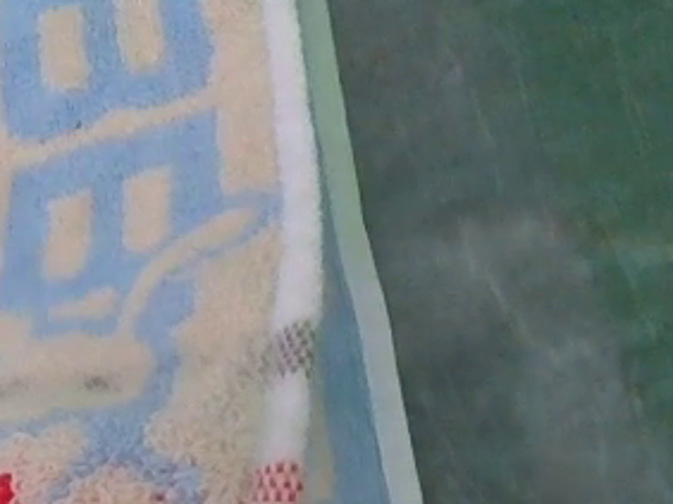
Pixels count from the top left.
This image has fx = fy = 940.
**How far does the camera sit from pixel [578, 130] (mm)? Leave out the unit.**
188

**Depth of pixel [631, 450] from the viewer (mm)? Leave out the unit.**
178

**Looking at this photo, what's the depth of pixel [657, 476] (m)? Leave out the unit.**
0.177

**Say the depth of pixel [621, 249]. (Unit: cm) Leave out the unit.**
18.4

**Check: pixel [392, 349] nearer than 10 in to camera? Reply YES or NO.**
YES

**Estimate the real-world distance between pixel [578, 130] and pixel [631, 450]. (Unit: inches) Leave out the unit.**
2.4

